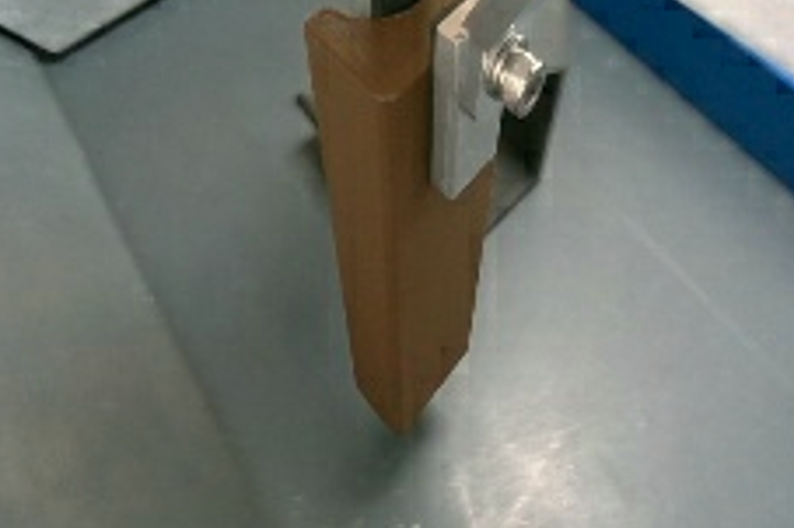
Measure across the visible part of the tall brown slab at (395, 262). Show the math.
Actual size ≈ 14.4 cm
Edges: (393, 428), (400, 15)
Size in the image = √((400 − 393)² + (428 − 15)²) = 413 px
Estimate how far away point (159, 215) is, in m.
0.349
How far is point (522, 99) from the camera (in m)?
0.121
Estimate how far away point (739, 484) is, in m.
0.274
